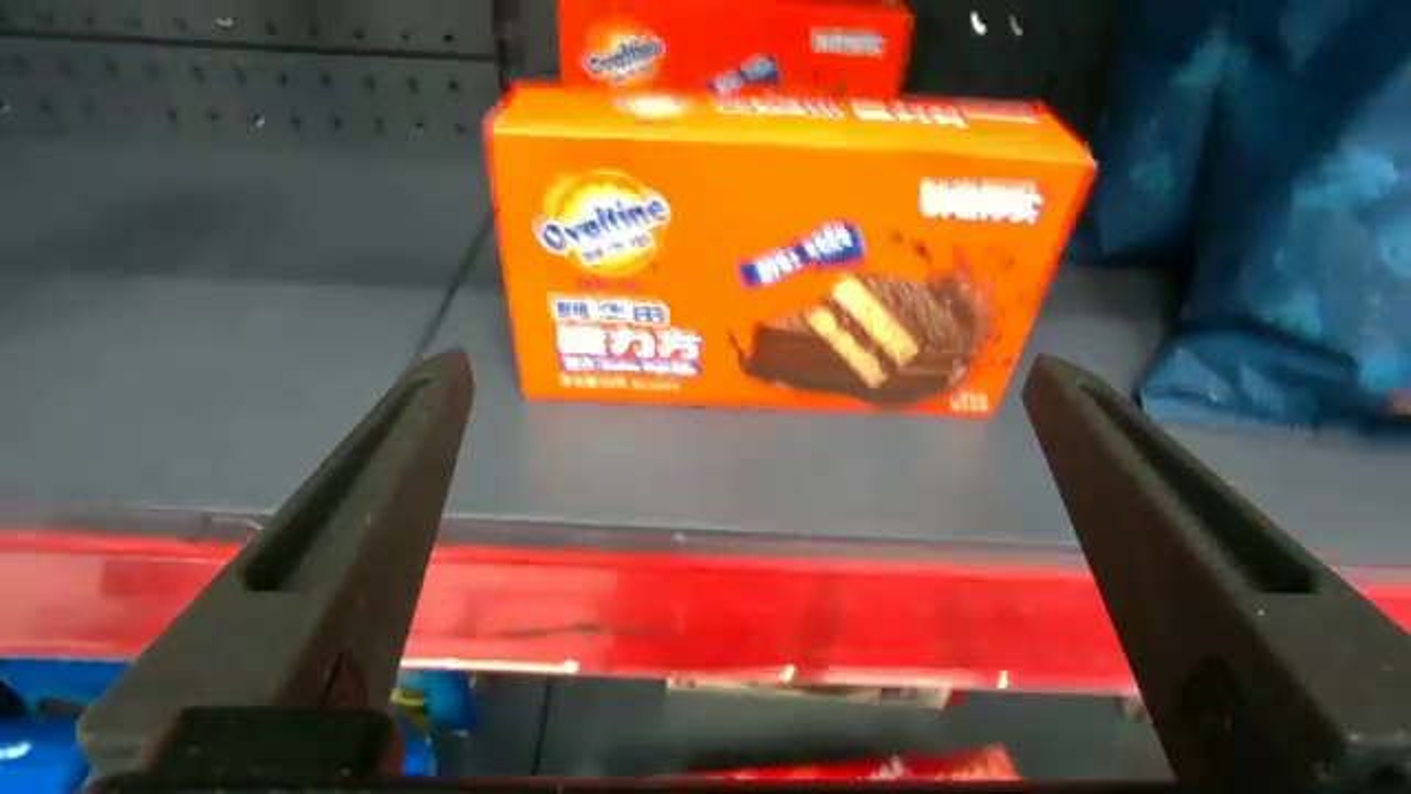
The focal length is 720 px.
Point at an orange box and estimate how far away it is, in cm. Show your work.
Location: (781, 252)
Opposite edges: (499, 240), (1054, 261)
Size in pixels = sqrt((1054 - 499)^2 + (261 - 240)^2) = 555 px
True size ≈ 18.5 cm
Depth = focal length * true size / size in pixels = 720 * 18.5 / 555 = 24.0 cm
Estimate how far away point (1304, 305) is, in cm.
26.8
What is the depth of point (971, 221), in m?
0.233
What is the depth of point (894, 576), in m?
0.229
